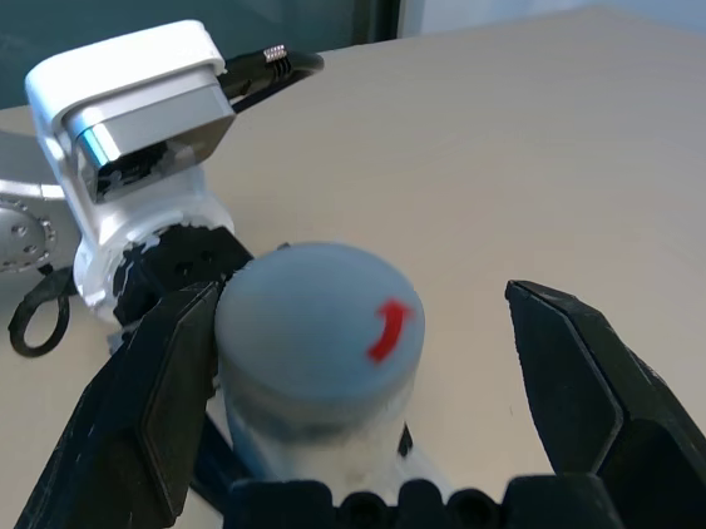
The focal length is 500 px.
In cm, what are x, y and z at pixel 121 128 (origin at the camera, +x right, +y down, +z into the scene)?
(-5.8, -3.4, 12.1)

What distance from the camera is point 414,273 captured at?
0.422 meters

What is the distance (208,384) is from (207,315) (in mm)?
16

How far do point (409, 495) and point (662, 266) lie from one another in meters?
0.463

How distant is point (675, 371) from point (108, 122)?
390mm

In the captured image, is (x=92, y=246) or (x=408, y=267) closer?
(x=92, y=246)

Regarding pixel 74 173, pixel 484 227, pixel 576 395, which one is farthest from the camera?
pixel 484 227

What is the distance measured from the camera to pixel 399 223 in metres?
0.471

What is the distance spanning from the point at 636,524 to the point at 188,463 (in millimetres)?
77

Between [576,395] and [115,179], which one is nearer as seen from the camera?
[576,395]

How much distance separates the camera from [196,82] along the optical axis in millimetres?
132

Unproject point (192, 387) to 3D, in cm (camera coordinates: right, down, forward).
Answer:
(-3.3, 2.5, 9.9)

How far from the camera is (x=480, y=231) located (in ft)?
1.536

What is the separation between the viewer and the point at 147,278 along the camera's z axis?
15.9cm

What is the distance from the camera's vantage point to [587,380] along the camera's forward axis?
88 millimetres

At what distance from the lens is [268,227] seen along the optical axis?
0.457 m

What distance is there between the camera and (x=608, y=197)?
1.692 feet
